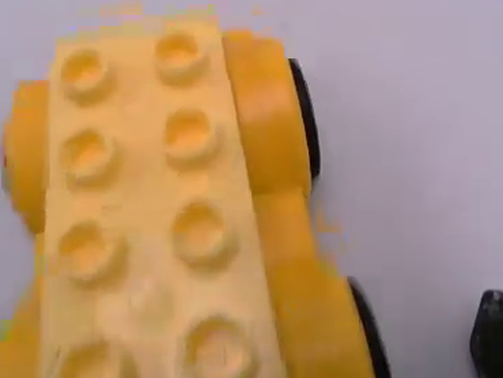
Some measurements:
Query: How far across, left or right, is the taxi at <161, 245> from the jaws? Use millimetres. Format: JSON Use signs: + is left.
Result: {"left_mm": 7}
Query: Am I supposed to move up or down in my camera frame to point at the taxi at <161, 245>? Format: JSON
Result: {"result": "up"}
